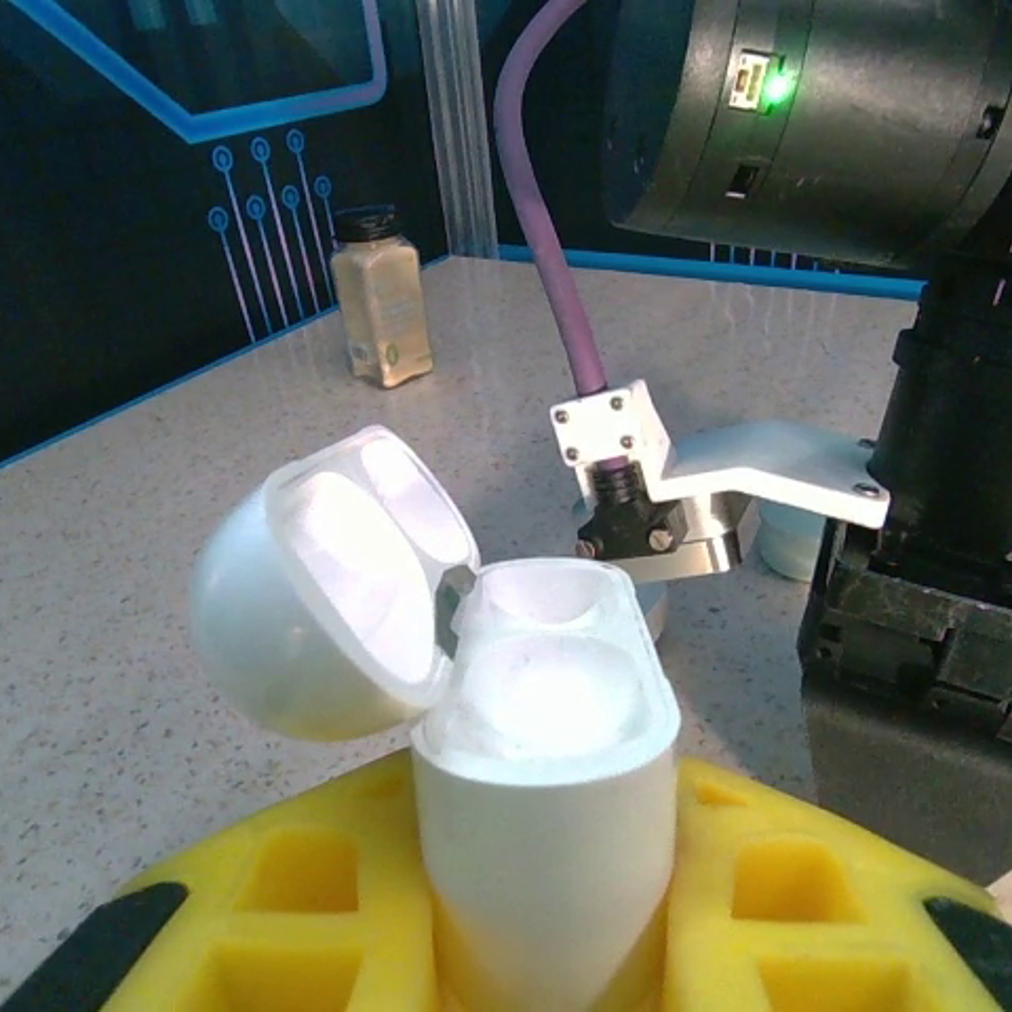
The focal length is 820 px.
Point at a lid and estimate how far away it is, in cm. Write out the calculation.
Position in the image: (370, 222)
Endpoints: (336, 223), (399, 223)
Apparent size = 399 - 336 = 63 px
Physical size ≈ 3.7 cm
Distance from the camera = focal length × physical size / apparent size = 820 × 3.7 / 63 = 48.2 cm
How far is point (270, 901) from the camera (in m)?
0.07
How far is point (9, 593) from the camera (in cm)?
36.6
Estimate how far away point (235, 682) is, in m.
0.06
